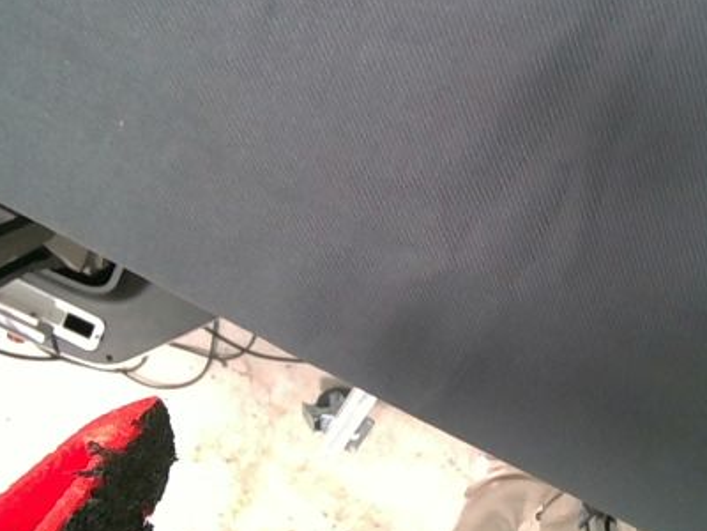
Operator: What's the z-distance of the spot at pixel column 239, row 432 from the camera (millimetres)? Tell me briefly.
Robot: The spot at pixel column 239, row 432 lies at roughly 1494 mm from the camera.
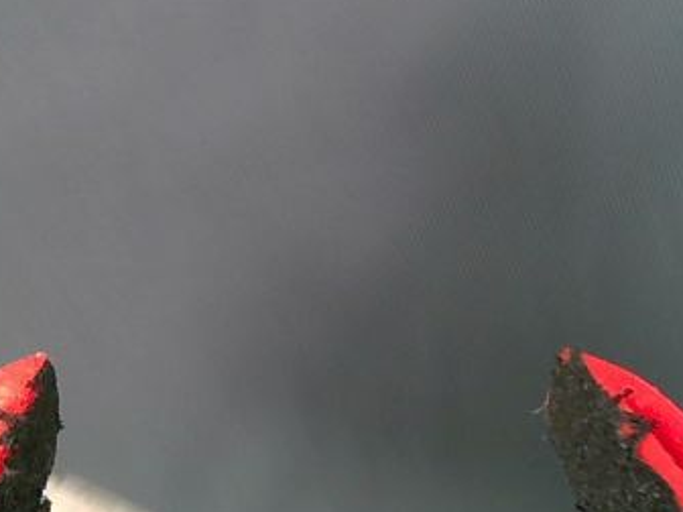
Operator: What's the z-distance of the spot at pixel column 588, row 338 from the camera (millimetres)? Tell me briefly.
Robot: The spot at pixel column 588, row 338 lies at roughly 205 mm from the camera.
